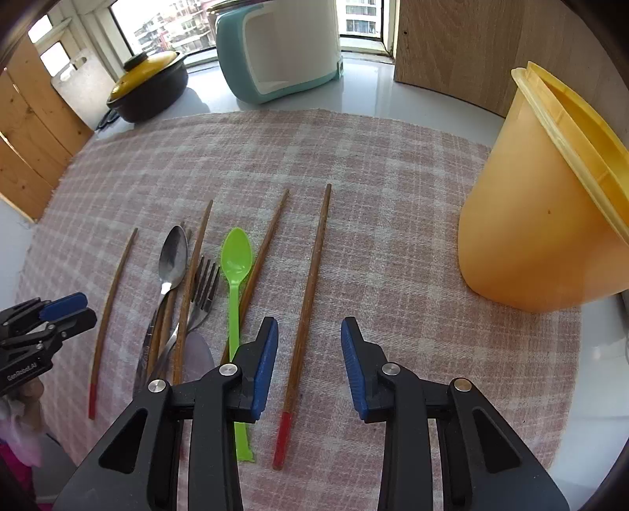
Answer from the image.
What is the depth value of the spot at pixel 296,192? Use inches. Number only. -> 7.9
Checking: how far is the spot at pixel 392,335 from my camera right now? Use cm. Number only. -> 15.1
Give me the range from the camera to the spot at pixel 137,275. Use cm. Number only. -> 18.9
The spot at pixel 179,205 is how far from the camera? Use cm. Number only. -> 21.1
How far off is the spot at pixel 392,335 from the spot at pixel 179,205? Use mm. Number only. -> 221
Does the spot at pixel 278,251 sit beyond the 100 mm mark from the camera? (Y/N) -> Y.
